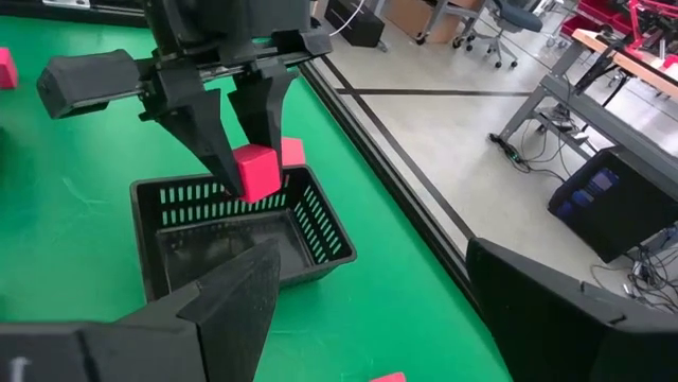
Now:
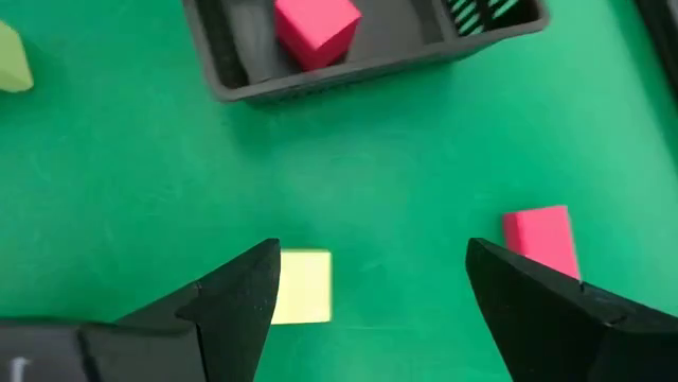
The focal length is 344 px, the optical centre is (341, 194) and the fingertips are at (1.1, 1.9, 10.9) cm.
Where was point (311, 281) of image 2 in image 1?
out of view
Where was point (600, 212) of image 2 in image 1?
[430, 376]
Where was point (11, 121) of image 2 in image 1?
out of view
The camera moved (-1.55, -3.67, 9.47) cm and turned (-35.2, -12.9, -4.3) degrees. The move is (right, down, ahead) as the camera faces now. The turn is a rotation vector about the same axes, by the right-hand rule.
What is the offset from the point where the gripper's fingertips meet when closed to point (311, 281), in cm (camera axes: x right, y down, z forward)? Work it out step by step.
In image 1: out of view, so can't triangulate
Depth: about 13.3 cm
Right of the camera = (x - centre x) * depth / focal length = (311 - 341) * 13.3 / 344 = -1.2 cm
Down from the camera = (y - centre y) * depth / focal length = (281 - 194) * 13.3 / 344 = 3.4 cm
Offset = (right, down, depth) - fingertips = (-1.2, 3.4, 13.3) - (1.1, 1.9, 10.9) = (-2.3, 1.5, 2.4) cm
Would the fingertips close on that exact spot? no
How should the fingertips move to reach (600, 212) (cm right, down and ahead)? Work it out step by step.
In image 1: (430, 376)
Lens distortion: small
Without the rotation = (430, 376) rotated by (35.2, 12.9, 4.3) degrees = (499, 163)
Disparity in x = 499 - 600 = -101 px
Pixels from centre = 499 - 341 = 158 px
Depth = (focal length * move right - pixels from centre * move ahead) / disparity = (344 * (-1.55) - 158 * 9.47) / (-101) = (-533.2 - 1496.26) / (-101) = -2029.46 / (-101) = 20.1 cm
Right of the camera: about 15.3 cm
Down from the camera: about 1.1 cm
Offset = (right, down, depth) - fingertips = (15.3, 1.1, 20.1) - (1.1, 1.9, 10.9) = (14.2, -0.8, 9.2) cm
Would the fingertips close on that exact spot? no
